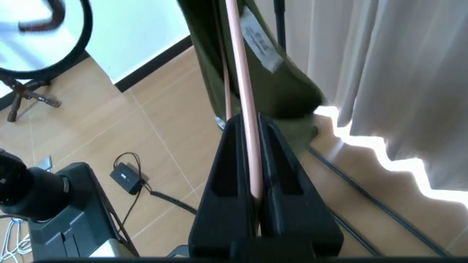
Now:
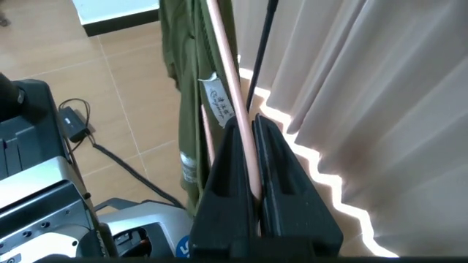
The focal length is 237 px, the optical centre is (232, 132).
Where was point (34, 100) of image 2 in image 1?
[78, 184]
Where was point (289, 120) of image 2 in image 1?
[337, 112]
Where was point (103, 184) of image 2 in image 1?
[169, 229]
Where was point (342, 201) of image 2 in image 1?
[433, 187]
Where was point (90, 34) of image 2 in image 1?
[122, 90]
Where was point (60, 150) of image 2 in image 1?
[110, 231]
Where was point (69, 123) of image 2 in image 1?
[125, 177]
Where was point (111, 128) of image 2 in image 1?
[162, 171]
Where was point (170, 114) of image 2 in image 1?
[212, 142]
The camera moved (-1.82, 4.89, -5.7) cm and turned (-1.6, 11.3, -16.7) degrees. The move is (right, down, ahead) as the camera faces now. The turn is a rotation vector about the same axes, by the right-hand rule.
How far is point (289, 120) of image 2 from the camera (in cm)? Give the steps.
Match in image 1: (337, 112)
Lens distortion: small
With the camera's turn undone = (337, 112) rotated by (1.6, -11.3, 16.7) degrees = (288, 129)
Parallax in y = 129 − 120 = 9 px, too small to triangulate
Depth by eye ≈ 120.8 cm
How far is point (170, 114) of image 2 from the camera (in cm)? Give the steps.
Match in image 1: (212, 142)
Lens distortion: small
With the camera's turn undone = (212, 142) rotated by (1.6, -11.3, 16.7) degrees = (163, 122)
Parallax in y = 122 − 114 = 8 px, too small to triangulate
Depth by eye ≈ 126.1 cm
